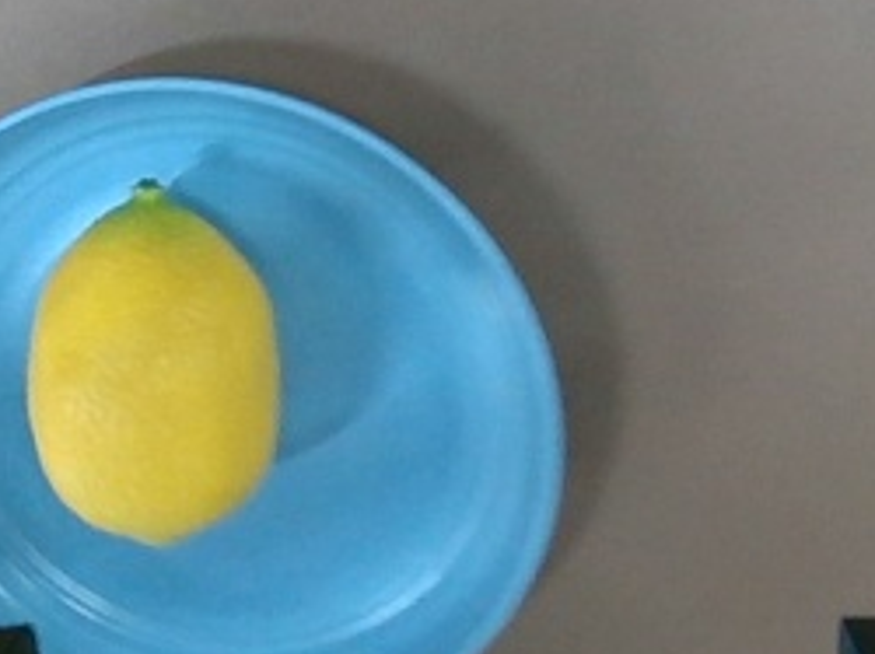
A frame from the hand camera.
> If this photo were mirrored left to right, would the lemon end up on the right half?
yes
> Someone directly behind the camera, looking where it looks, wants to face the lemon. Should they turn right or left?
left
